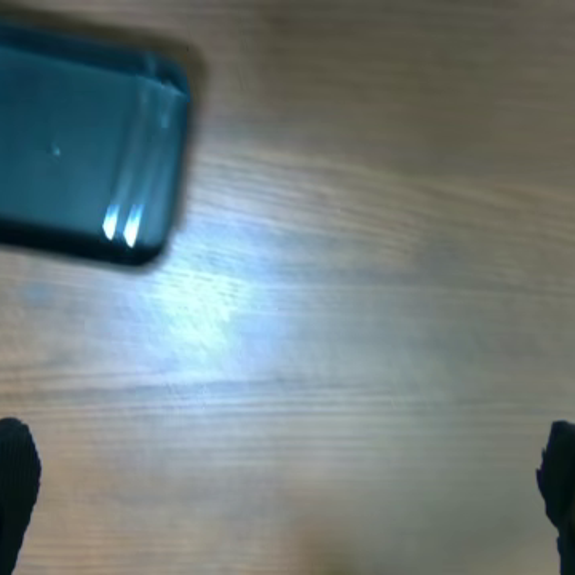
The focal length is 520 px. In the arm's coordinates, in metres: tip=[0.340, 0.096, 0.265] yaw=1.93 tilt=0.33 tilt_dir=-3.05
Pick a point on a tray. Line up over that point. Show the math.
Tray: pixel (18, 144)
Going straight down, the gripper lands at: (256, 264)
Offset right in the image ≈ -0.157 m
Offset up in the image ≈ 0.079 m
Image right, in the arm's axes = (cos(yaw), sin(yaw)) = (cos(1.93), sin(1.93)) = (-0.352, 0.936)
Image up, in the arm's axes = (-sin(yaw), cos(yaw)) = (-0.936, -0.352)
Move = offset right × image right + offset up × image up = -0.157 × (-0.352, 0.936) + 0.079 × (-0.936, -0.352) = (-0.019, -0.175) m
New position = tip + move = (0.340, 0.096) + (-0.019, -0.175) = (0.321, -0.079) m
Distance to move = √((-0.019)² + (-0.175)²) = 0.176 m
Lined up before the move (within 0.02 m)? 0.176 ≥ 0.02, so no
